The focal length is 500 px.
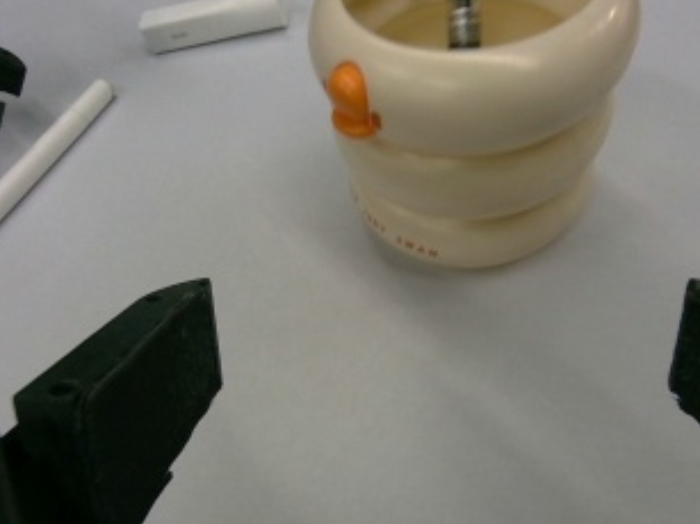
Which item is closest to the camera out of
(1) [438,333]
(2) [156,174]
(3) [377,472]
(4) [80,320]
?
(3) [377,472]

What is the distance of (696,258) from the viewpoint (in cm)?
18.5

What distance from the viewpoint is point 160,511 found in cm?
17.7

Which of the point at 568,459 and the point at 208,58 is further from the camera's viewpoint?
the point at 208,58

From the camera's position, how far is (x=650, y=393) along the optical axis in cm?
16.3

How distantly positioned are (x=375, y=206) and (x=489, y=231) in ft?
0.147

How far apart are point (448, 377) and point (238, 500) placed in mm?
85

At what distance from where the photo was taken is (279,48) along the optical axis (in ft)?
1.014

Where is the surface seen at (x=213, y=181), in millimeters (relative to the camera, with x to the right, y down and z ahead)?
(-68, -41, 258)

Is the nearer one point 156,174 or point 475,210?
point 475,210

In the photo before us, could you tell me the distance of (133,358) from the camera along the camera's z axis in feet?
0.232

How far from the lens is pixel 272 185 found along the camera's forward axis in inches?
9.79

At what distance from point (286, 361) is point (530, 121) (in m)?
0.126

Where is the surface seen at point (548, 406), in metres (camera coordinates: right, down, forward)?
(0.070, 0.051, 0.168)

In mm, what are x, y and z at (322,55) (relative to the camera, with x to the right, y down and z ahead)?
(-8, -61, 148)

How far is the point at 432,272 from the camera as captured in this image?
0.206m

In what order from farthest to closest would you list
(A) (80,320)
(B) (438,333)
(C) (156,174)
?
1. (C) (156,174)
2. (A) (80,320)
3. (B) (438,333)

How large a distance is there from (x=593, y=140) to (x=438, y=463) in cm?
12.0

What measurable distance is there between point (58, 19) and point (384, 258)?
0.326 meters

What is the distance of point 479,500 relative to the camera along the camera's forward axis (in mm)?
158

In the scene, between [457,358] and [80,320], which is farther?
[80,320]

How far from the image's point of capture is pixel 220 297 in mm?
220

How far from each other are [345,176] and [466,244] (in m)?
0.086
